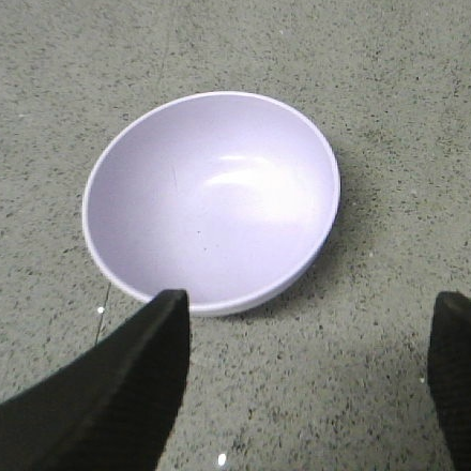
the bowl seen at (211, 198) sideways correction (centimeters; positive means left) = 6.1
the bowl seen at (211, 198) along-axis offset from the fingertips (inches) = 8.0
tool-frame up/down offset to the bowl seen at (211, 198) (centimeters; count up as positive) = -4.7
